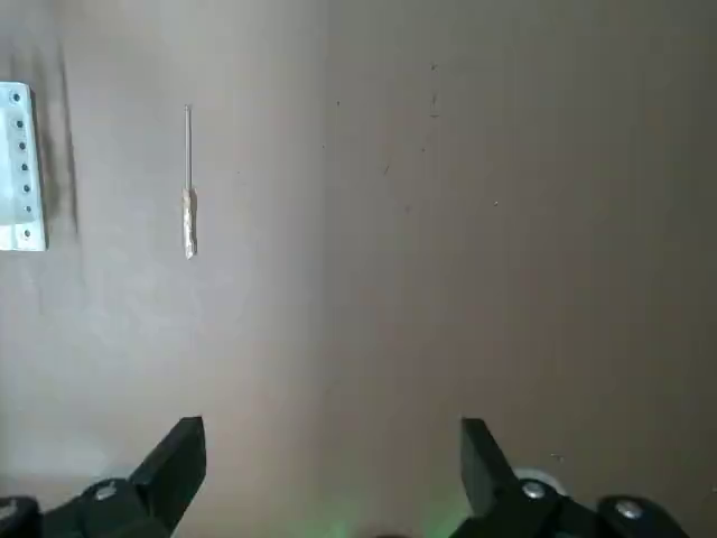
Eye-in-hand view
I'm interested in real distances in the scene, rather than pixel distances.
I'm wondering how far the point at <465, 413> is from the point at <82, 107>.
Answer:
Approx. 25.8 inches.
I'm wondering how far the point at <38, 238> is from the point at <67, 396>.
Answer:
Approx. 9.5 inches.
I'm wondering how far the point at <110, 163> is from the point at <499, 316>.
Answer:
Approx. 21.8 inches.
So which is further, the point at <67, 396> or the point at <82, 107>?
Answer:
The point at <67, 396>.
Check whether the distance from the camera to the point at <465, 413> is below 50 inches. Answer yes or no.
Answer:
Yes.
Camera-to-point at <38, 238> range?
Answer:
Approx. 23.3 inches.
Could you check if the point at <448, 164> is closer to the camera than 45 inches? Answer yes or no.
Answer:
Yes.
From the camera, how far is the point at <110, 163>?
Answer:
Approx. 22.6 inches.
